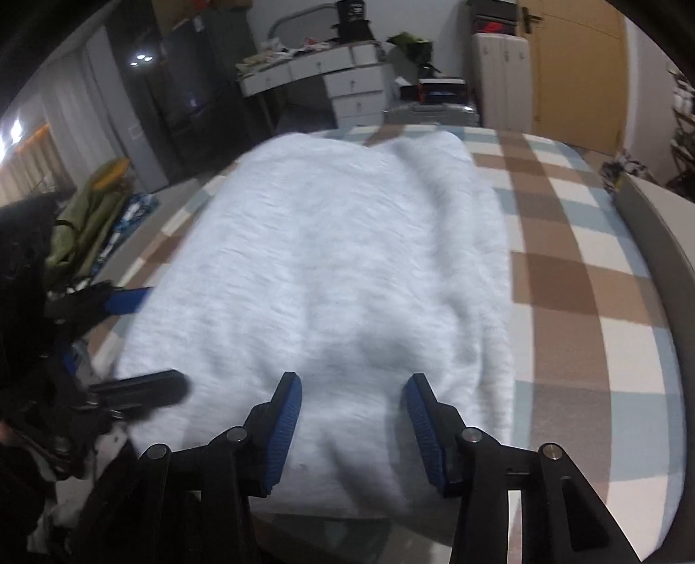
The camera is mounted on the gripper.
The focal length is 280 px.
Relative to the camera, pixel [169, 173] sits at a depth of 2.36 m.
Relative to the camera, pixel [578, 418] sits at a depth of 0.11 m.
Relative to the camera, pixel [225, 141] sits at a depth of 1.89 m.
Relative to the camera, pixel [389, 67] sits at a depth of 1.35 m.
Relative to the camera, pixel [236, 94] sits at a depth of 1.56 m.
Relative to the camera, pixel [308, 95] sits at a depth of 1.68 m.
